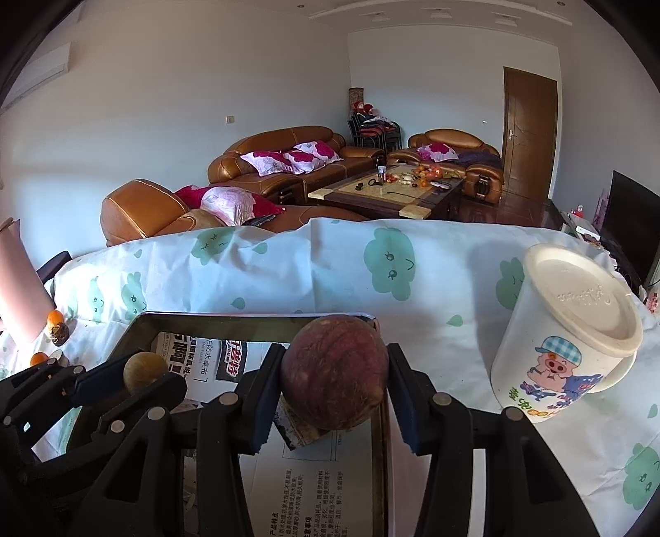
The image puts the spot at pixel x=185, y=100 at a depth of 165.8 cm.
In camera coordinates, the reddish-brown fruit @ x=334, y=372 has a depth of 8.4 cm.
Seen from the camera, the spot at pixel x=222, y=188 lies at a depth of 126.0 cm.
The spot at pixel x=306, y=494 sits 10.6 cm from the camera.
The spot at pixel x=220, y=143 has a depth from the camera of 221.5 cm.
